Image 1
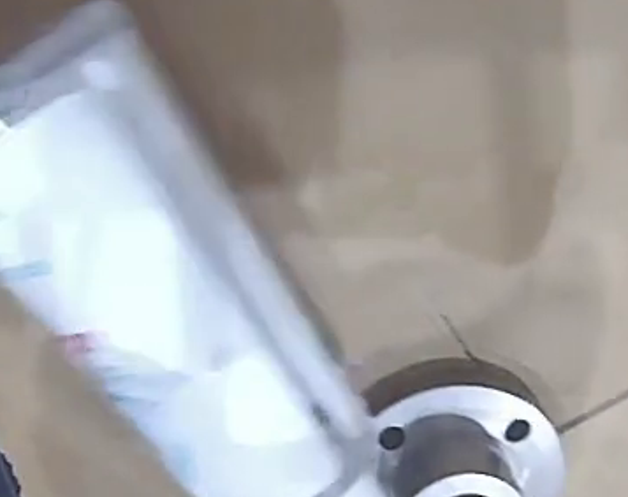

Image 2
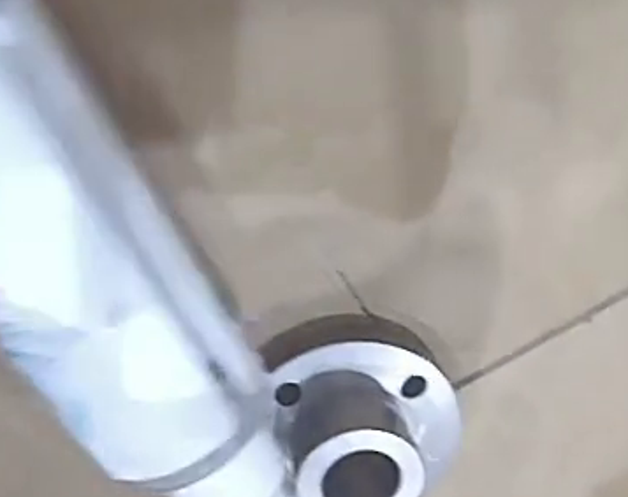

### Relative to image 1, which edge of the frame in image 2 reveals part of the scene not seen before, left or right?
right

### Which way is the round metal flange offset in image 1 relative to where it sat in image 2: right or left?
right

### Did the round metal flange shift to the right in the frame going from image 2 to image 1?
yes

